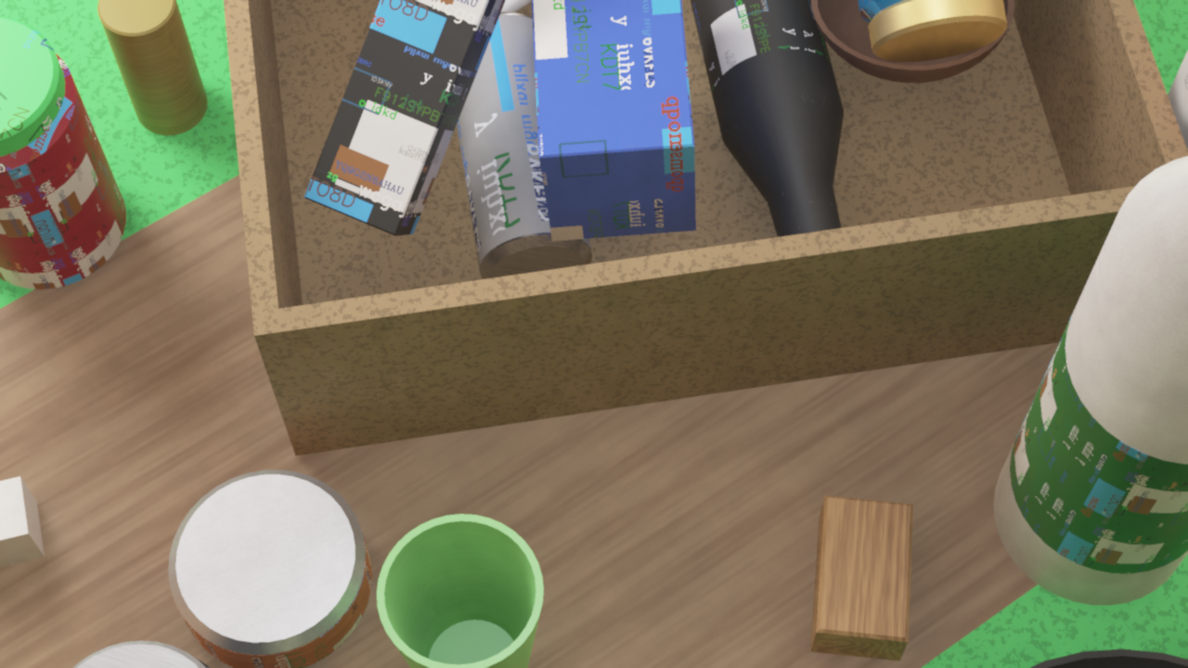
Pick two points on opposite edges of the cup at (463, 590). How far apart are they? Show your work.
Actual size ~ 6.5 cm
Edge pixels: (377, 590), (543, 590)
Size in pixels = 543 - 377 = 166 px
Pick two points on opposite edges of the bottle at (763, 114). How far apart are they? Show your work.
Actual size ~ 5.8 cm
Edge pixels: (719, 124), (839, 97)
Size in pixels = sqrt((839 - 719)**2 + (124 - 97)**2) = 123 px
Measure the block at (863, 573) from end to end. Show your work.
Actual size ~ 6.8 cm
Edge pixels: (858, 656), (868, 500)
Size in pixels = sqrt((868 - 858)**2 + (656 - 500)**2) = 156 px
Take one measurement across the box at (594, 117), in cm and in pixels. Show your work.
Actual size ~ 6.5 cm
Edge pixels: (537, 120), (691, 113)
Size in pixels = sqrt((691 - 537)**2 + (120 - 113)**2) = 154 px
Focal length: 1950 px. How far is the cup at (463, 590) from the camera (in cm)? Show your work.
Depth = focal length * actual size / size in pixels = 1950 * 6.5 / 166 = 76.4 cm
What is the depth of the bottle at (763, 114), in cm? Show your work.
Depth = focal length * actual size / size in pixels = 1950 * 5.8 / 123 = 92.0 cm
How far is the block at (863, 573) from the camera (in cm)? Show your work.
Depth = focal length * actual size / size in pixels = 1950 * 6.8 / 156 = 85.0 cm
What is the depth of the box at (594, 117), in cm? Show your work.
Depth = focal length * actual size / size in pixels = 1950 * 6.5 / 154 = 82.3 cm
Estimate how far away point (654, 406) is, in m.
0.908
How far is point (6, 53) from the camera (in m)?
0.846
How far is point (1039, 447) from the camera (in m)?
0.795
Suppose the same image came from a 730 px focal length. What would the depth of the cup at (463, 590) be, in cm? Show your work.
Depth = focal length * actual size / size in pixels = 730 * 6.5 / 166 = 28.6 cm
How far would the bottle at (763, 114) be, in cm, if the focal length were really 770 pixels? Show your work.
Depth = focal length * actual size / size in pixels = 770 * 5.8 / 123 = 36.3 cm
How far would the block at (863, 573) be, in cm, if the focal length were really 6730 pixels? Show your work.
Depth = focal length * actual size / size in pixels = 6730 * 6.8 / 156 = 293.4 cm
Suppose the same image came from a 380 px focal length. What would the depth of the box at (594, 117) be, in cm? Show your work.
Depth = focal length * actual size / size in pixels = 380 * 6.5 / 154 = 16.0 cm
